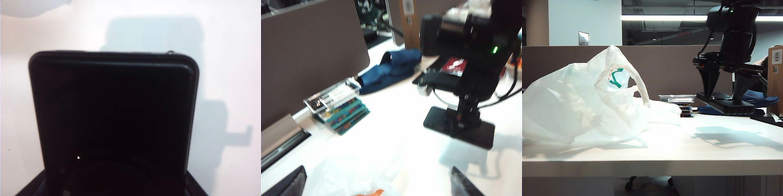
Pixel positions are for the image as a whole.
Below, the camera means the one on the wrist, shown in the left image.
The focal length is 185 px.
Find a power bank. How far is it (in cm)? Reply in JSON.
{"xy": [114, 114], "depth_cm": 7.5}
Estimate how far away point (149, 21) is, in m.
0.163
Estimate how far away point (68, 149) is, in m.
0.081
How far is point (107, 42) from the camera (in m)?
0.168
